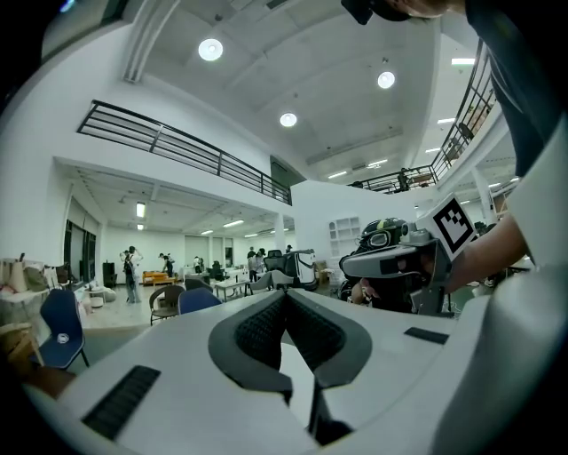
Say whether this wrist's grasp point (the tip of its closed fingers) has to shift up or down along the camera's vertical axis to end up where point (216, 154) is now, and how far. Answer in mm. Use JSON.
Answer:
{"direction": "up", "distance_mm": 2123}

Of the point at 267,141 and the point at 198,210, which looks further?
the point at 267,141

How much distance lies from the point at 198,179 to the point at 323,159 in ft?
25.977

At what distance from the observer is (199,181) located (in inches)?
105.26

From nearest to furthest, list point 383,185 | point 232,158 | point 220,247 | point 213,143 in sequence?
point 213,143 → point 232,158 → point 383,185 → point 220,247

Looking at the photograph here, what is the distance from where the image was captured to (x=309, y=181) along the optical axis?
18.303 ft

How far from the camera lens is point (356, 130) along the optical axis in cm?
602.2

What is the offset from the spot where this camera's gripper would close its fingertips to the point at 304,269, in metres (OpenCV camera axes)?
(0.603, 1.316, 3.890)

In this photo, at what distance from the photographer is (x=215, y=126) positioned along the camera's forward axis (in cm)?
342.3

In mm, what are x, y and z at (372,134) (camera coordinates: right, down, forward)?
(5176, -5406, 6218)

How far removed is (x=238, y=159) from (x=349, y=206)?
13.598 feet

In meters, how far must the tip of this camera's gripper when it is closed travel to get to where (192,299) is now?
1.405

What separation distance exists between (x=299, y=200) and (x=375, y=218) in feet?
10.174

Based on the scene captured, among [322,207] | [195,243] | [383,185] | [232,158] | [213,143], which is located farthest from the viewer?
[195,243]

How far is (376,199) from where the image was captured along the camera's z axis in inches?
162.31

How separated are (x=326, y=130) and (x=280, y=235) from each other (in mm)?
6009

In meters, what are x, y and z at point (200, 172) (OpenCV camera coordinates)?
(-1.985, -1.233, 2.707)

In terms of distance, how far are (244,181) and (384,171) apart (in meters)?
11.290

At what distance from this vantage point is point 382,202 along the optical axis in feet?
13.212

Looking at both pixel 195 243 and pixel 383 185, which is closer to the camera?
pixel 383 185

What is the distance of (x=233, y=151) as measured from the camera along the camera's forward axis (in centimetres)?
401.9

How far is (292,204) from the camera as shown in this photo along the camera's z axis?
594.9 centimetres

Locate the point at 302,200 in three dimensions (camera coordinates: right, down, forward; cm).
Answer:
(73.3, -108.2, 565.8)

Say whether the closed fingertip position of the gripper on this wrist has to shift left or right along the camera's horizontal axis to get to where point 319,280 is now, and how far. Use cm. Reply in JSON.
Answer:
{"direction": "right", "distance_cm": 117.1}

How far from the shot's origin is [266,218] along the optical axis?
244.73 inches

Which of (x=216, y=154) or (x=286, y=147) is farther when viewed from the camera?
(x=286, y=147)

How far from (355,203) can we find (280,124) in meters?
5.010
